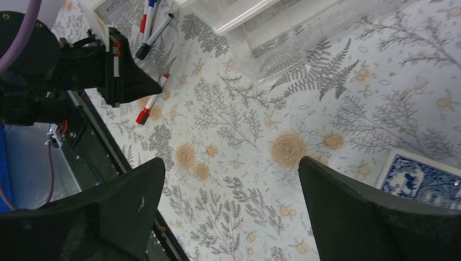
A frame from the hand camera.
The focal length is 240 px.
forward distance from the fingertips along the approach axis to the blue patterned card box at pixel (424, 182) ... 2.2cm
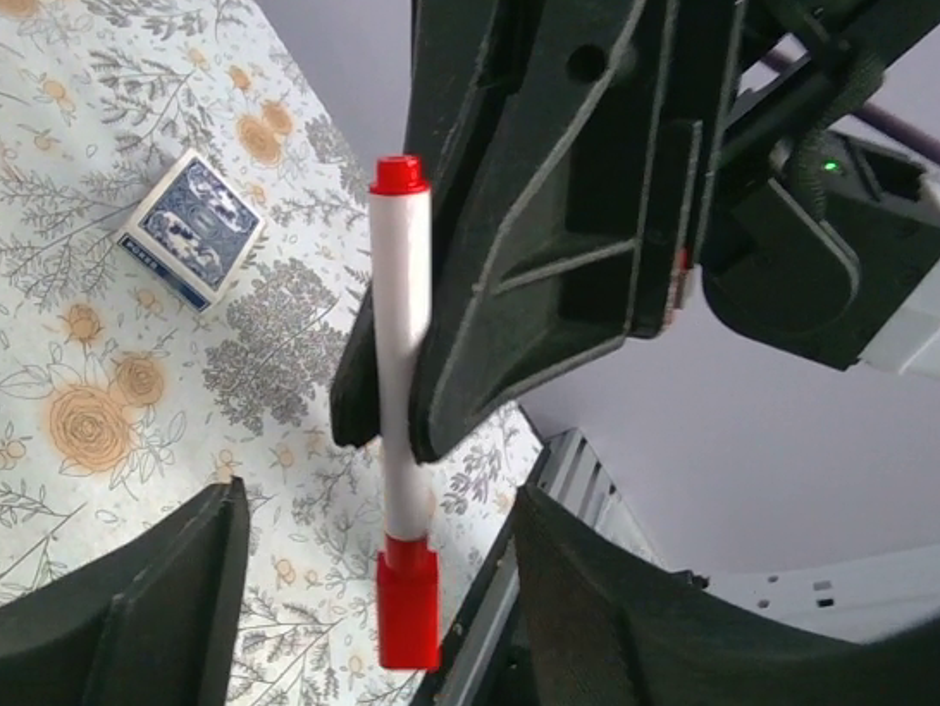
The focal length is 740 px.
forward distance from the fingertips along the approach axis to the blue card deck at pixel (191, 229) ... 26.5cm
